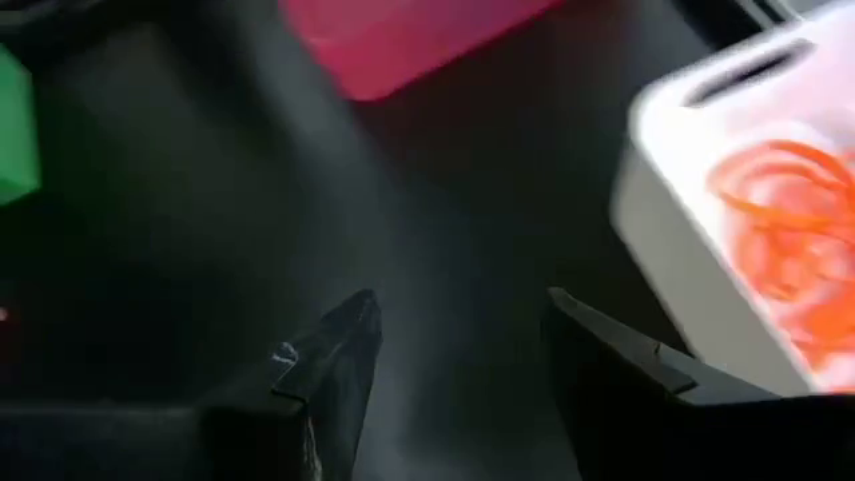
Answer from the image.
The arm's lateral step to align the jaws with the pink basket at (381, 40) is 3.6 centimetres left.
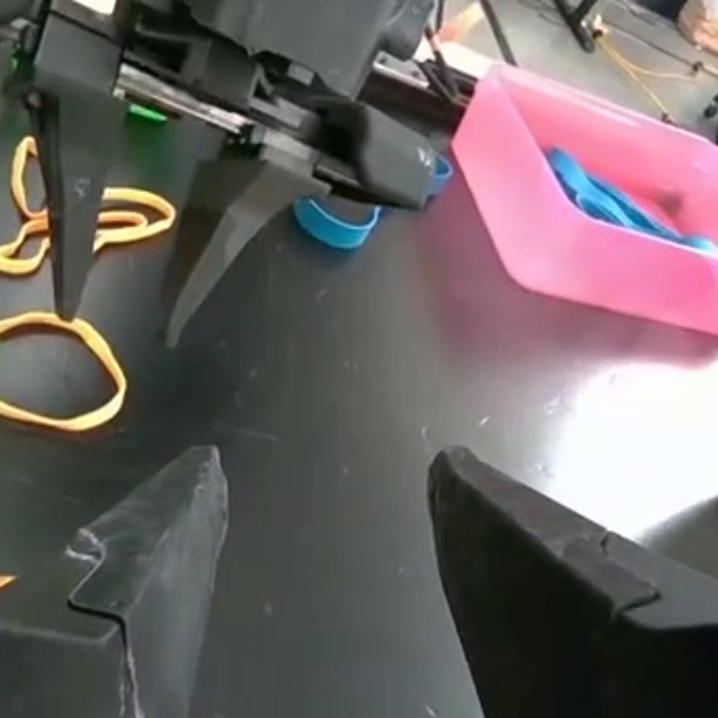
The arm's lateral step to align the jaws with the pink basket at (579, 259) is 18.1 centimetres right.
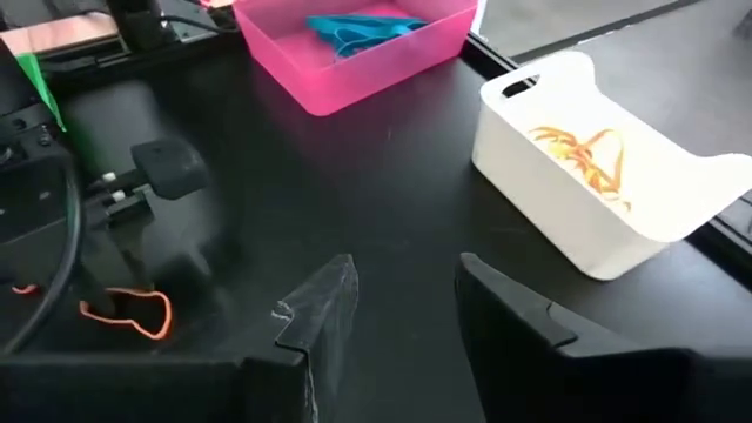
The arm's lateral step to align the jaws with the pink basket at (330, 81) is 5.6 centimetres left.
